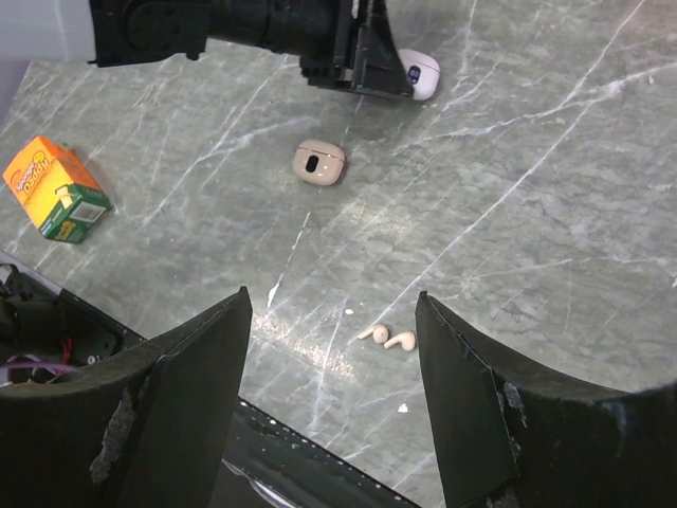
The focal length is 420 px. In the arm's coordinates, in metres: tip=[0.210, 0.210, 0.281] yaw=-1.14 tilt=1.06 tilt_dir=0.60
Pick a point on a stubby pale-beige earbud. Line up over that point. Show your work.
Stubby pale-beige earbud: at (379, 332)
Where the gripper would land: (423, 312)
Offset right in the picture ≈ -0.042 m
Offset up in the picture ≈ -0.019 m
Picture right, in the arm's axes = (cos(yaw), sin(yaw)) = (cos(-1.14), sin(-1.14)) = (0.418, -0.909)
Picture up, in the arm's axes = (-sin(yaw), cos(yaw)) = (0.909, 0.418)
Move = offset right · picture right + offset up · picture up = -0.042 · (0.418, -0.909) + (-0.019) · (0.909, 0.418) = (-0.035, 0.030) m
New position = tip + move = (0.210, 0.210) + (-0.035, 0.030) = (0.175, 0.240) m
Distance to move = √((-0.035)² + 0.030²) = 0.046 m
Lined up to begin with (within 0.02 m)? 0.046 ≥ 0.02, so no
